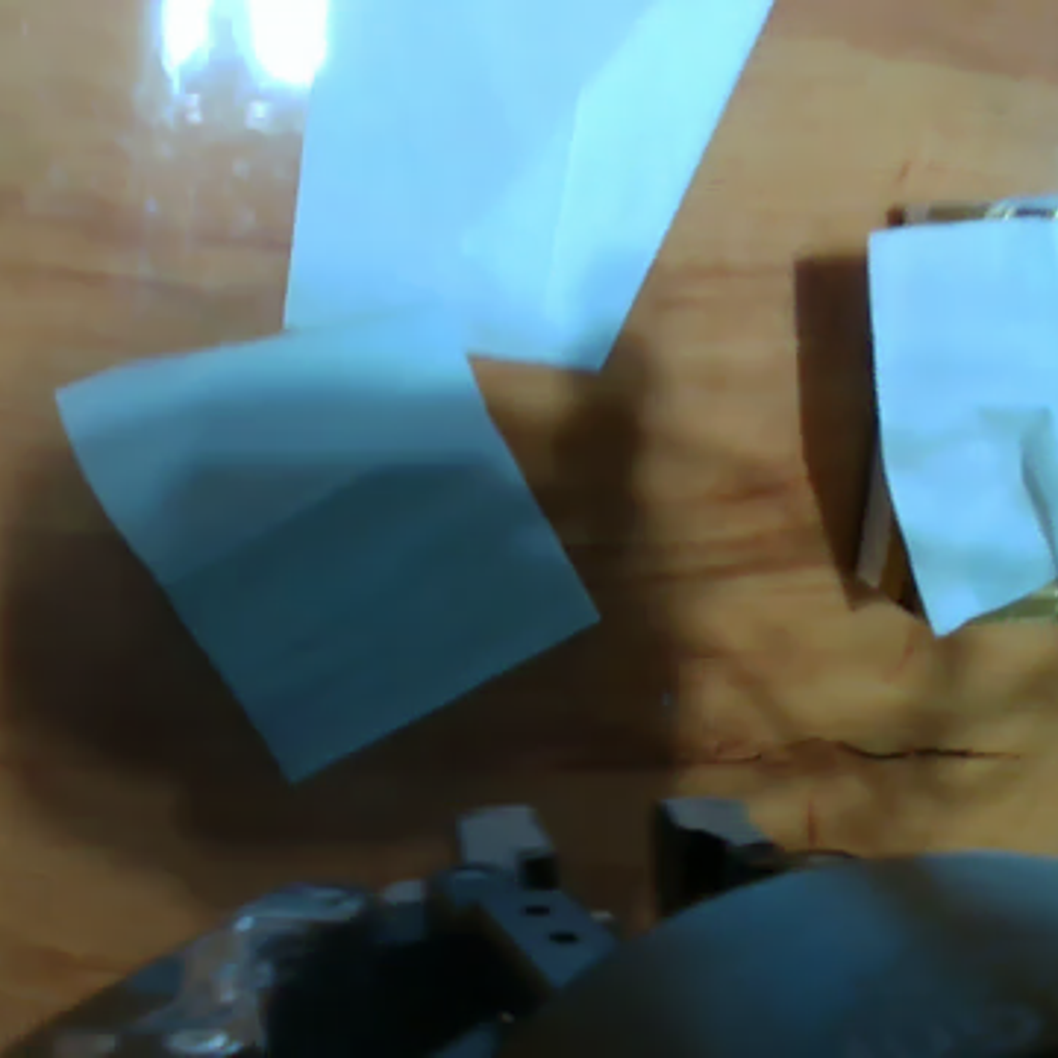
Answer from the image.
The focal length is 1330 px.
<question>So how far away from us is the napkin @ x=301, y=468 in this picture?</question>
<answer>0.411 meters</answer>
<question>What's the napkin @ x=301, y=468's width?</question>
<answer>0.114 meters</answer>
